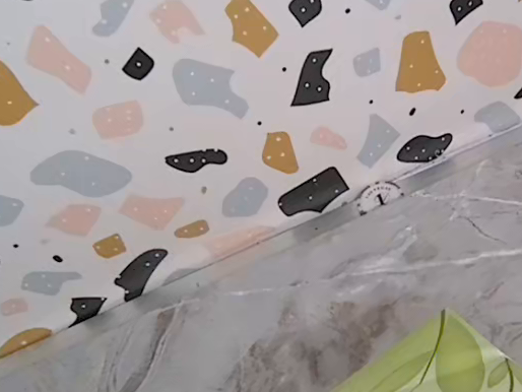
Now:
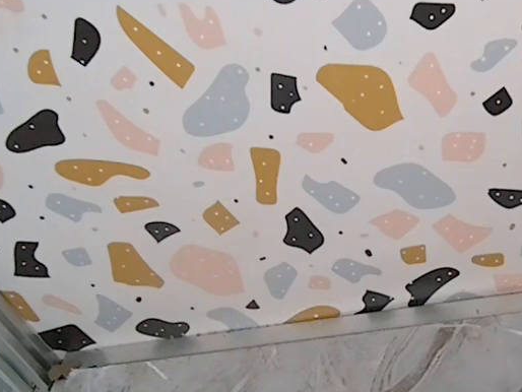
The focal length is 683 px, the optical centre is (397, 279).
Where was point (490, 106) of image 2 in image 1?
[131, 70]
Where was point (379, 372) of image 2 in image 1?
[102, 379]
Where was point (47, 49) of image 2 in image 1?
out of view
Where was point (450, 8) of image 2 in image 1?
out of view
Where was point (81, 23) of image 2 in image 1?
out of view
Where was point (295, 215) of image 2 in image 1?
out of view
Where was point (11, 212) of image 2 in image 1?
out of view
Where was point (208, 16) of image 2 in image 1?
out of view
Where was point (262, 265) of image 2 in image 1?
out of view
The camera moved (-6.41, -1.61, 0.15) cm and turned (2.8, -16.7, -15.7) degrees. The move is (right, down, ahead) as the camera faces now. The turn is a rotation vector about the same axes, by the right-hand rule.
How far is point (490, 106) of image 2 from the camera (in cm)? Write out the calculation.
Same point in image 1: (131, 70)
Lens distortion: small, but non-square pixels can throw off triangulation
Estimated depth ~ 46.4 cm
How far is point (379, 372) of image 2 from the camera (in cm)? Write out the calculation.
Same point in image 1: (102, 379)
Lens distortion: small, but non-square pixels can throw off triangulation
Estimated depth ~ 53.4 cm
